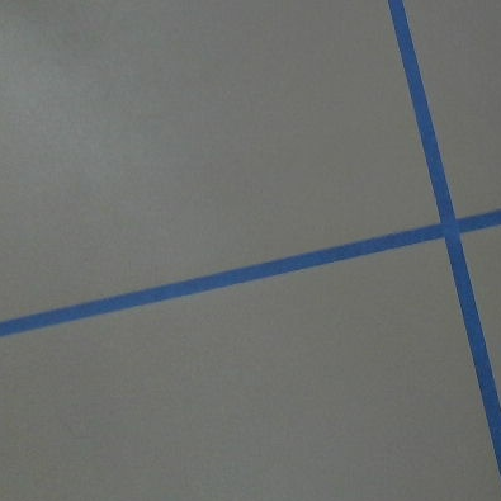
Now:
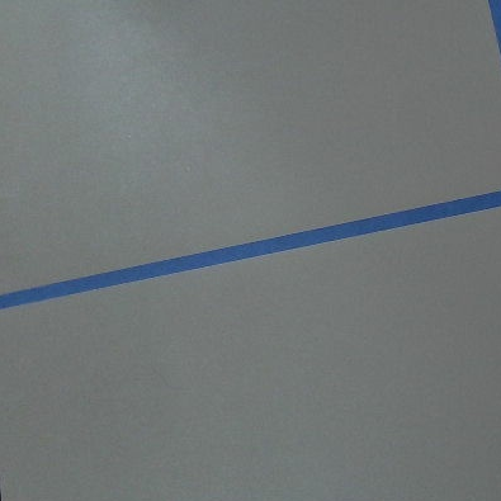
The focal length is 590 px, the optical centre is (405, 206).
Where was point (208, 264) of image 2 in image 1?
[119, 311]
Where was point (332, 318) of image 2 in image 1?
[247, 363]
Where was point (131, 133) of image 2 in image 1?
[39, 178]
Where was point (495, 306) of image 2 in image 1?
[409, 345]
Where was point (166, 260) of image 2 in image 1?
[76, 308]
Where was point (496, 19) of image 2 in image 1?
[406, 61]
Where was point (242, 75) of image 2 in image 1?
[154, 118]
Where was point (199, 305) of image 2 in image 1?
[110, 353]
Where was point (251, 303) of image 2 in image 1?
[164, 350]
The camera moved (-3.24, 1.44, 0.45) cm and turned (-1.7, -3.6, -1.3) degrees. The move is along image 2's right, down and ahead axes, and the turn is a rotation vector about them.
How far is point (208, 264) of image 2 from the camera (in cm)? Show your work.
Match in image 1: (119, 311)
Lens distortion: small
Without the rotation = (119, 311) rotated by (1.7, 3.6, 1.3) degrees = (163, 284)
Disparity in x = 163 − 208 = -45 px
Pixels from centre = 163 − 405 = -242 px
Depth = (focal length × move right − pixels from centre × move ahead) ÷ disparity = (590 × (-3.24) − (-242) × 0.45) ÷ (-45) = (-1911.6 − (-108.9)) ÷ (-45) = -1802.7 ÷ (-45) = 40.1 cm
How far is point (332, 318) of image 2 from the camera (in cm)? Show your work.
Match in image 1: (247, 363)
Lens distortion: small
Without the rotation = (247, 363) rotated by (1.7, 3.6, 1.3) degrees = (284, 339)
Disparity in x = 284 − 332 = -48 px
Pixels from centre = 284 − 405 = -121 px
Depth = (focal length × move right − pixels from centre × move ahead) ÷ disparity = (590 × (-3.24) − (-121) × 0.45) ÷ (-48) = (-1911.6 − (-54.45)) ÷ (-48) = -1857.15 ÷ (-48) = 38.7 cm
